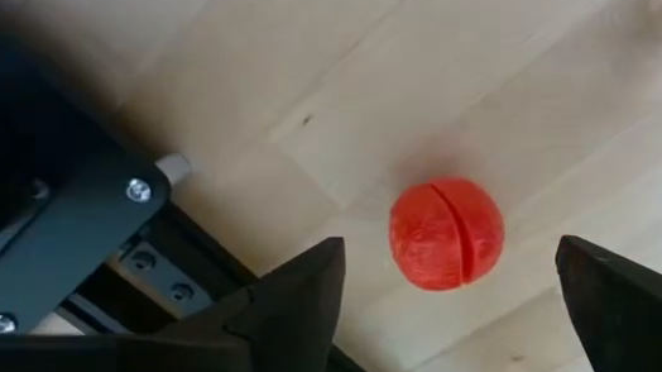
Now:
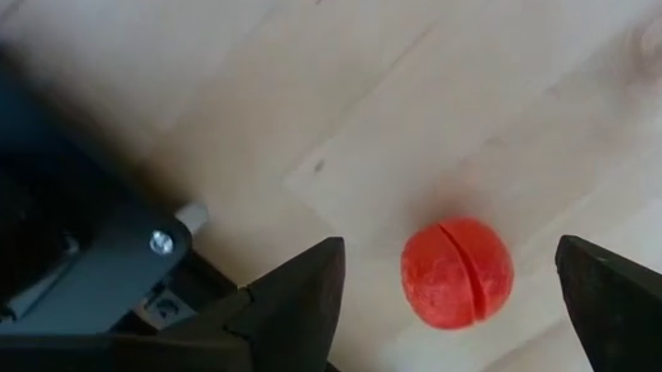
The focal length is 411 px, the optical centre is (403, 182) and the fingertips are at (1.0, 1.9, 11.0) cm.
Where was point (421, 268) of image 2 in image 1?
[410, 226]
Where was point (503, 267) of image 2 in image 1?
[495, 230]
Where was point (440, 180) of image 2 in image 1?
[431, 138]
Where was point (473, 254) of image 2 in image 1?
[465, 215]
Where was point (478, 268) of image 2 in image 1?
[470, 230]
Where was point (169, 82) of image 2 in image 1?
[149, 21]
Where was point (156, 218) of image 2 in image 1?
[134, 164]
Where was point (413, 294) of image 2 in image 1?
[400, 252]
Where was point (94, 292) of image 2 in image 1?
[66, 241]
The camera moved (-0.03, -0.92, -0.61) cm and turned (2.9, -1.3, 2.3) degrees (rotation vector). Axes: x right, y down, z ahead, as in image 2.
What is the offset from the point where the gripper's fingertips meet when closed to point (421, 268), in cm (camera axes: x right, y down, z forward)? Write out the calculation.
Match in image 1: (410, 226)
Lens distortion: small
Corrected for the turn = (410, 226) rotated by (-2.9, 1.3, -2.3) degrees = (422, 247)
Parallax in y = 247 - 268 = -21 px
Pixels from centre = 247 - 182 = 65 px
Depth = (focal length * move down - pixels from centre * move ahead) / parallax = (411 * (-0.92) - 65 * (-0.61)) / (-21) = (-378.12 - (-39.65)) / (-21) = -338.47 / (-21) = 16.1 cm
Right of the camera = (x - centre x) * depth / focal length = (421 - 403) * 16.1 / 411 = 0.7 cm
Down from the camera = (y - centre y) * depth / focal length = (268 - 182) * 16.1 / 411 = 3.4 cm
From the fingertips = (right, down, depth) - fingertips = (0.7, 3.4, 16.1) - (1.0, 1.9, 11.0) = (-0.3, 1.5, 5.1) cm
Would the fingertips close on that exact spot? no
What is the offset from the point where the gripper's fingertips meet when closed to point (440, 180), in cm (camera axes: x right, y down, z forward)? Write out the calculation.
Match in image 1: (431, 138)
Lens distortion: small
Corrected for the turn = (431, 138) rotated by (-2.9, 1.3, -2.3) degrees = (439, 158)
Parallax in y = 158 - 180 = -22 px
Pixels from centre = 158 - 182 = -24 px
Depth = (focal length * move down - pixels from centre * move ahead) / parallax = (411 * (-0.92) - (-24) * (-0.61)) / (-22) = (-378.12 - 14.64) / (-22) = -392.76 / (-22) = 17.9 cm
Right of the camera = (x - centre x) * depth / focal length = (440 - 403) * 17.9 / 411 = 1.6 cm
Down from the camera = (y - centre y) * depth / focal length = (180 - 182) * 17.9 / 411 = -0.1 cm
From the fingertips = (right, down, depth) - fingertips = (1.6, -0.1, 17.9) - (1.0, 1.9, 11.0) = (0.6, -2.0, 6.9) cm
Would the fingertips close on that exact spot? no
